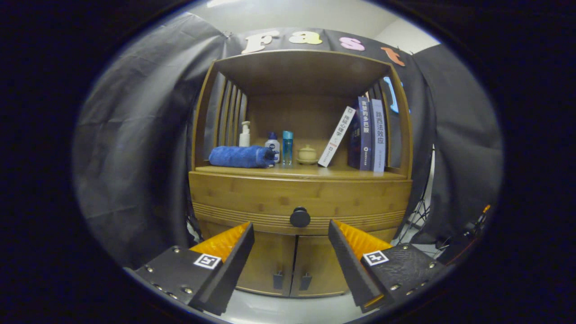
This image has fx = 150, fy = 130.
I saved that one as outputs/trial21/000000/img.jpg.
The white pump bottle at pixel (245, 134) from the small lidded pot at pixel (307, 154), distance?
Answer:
10.5 inches
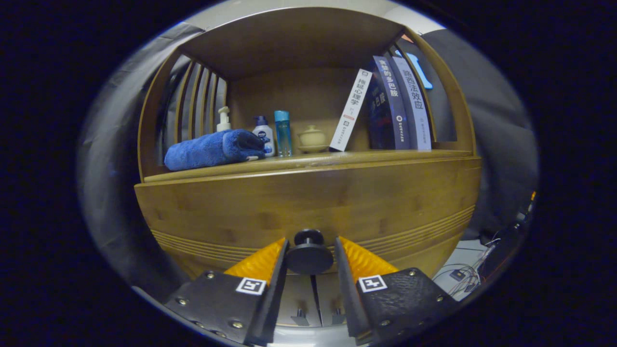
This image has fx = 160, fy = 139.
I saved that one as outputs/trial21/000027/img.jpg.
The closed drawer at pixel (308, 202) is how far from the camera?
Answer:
5.2 inches
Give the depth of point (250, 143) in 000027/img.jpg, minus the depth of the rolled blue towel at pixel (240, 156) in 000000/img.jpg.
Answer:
-3.5 inches
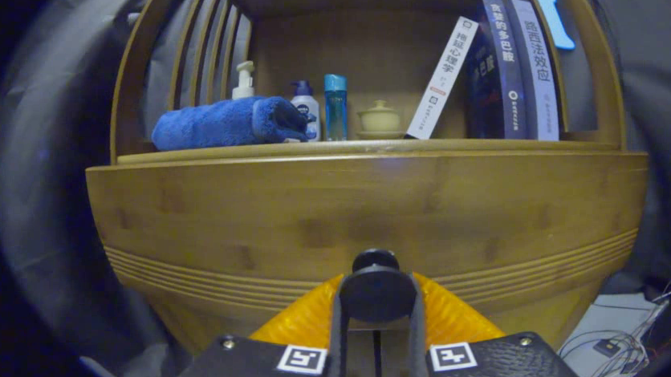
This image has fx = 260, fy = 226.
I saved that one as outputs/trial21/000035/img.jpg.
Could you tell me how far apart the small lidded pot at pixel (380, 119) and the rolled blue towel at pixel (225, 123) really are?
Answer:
9.8 inches
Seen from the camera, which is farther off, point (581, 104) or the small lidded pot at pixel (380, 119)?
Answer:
point (581, 104)
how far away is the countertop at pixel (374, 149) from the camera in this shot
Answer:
6.6 inches
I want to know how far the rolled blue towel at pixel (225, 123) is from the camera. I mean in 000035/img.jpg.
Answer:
9.7 inches
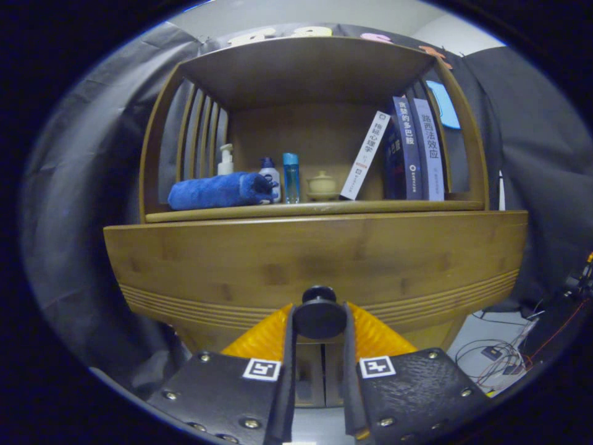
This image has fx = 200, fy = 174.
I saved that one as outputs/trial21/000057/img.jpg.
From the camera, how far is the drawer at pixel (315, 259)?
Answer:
7.5 inches
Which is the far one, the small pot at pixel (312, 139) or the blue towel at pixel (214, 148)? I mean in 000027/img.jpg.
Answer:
the small pot
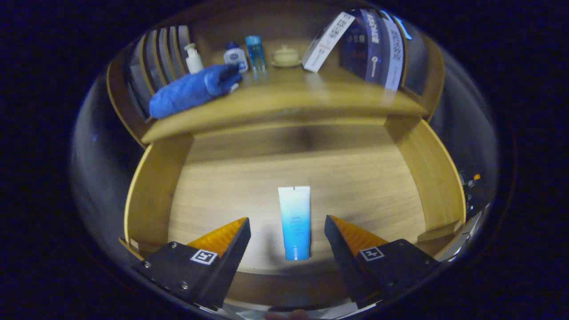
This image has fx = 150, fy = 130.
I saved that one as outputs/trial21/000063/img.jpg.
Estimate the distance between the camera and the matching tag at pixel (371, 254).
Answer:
2.5 inches
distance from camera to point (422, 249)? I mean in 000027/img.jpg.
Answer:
6.0 inches
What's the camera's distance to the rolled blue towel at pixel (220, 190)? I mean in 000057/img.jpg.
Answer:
11.8 inches
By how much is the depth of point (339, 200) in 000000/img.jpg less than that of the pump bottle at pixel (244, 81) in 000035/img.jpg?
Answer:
6.3 inches
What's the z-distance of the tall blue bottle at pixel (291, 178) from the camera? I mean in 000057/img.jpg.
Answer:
19.9 inches
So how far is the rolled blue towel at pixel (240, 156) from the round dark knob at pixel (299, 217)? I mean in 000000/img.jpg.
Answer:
8.9 inches
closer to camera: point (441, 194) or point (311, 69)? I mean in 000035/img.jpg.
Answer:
point (441, 194)
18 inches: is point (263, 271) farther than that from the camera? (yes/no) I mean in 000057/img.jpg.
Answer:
no
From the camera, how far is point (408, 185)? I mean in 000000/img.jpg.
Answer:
10.6 inches
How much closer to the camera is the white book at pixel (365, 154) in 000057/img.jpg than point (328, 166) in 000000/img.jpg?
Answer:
4.4 inches
